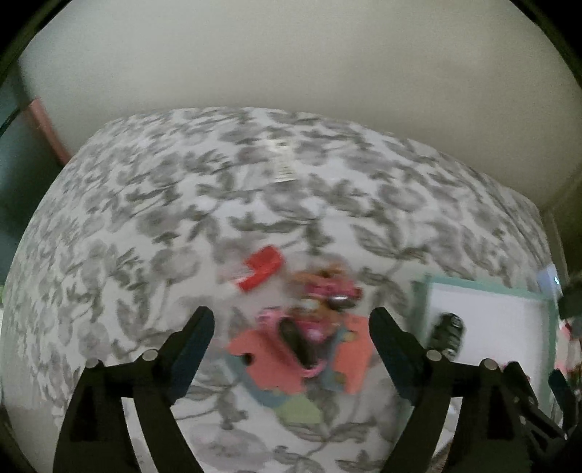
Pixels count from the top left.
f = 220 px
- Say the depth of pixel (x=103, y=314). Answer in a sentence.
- From the lens, pixel (x=103, y=314) is about 19.9 centimetres away.
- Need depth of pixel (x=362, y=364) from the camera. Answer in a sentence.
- In camera coordinates, pixel (x=362, y=364) has a depth of 16.2 centimetres.
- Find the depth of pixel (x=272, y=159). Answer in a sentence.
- The camera depth at pixel (x=272, y=159) is 29.9 centimetres.
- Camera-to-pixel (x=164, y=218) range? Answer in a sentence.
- The estimated depth of pixel (x=164, y=218) from the camera is 25.9 centimetres.
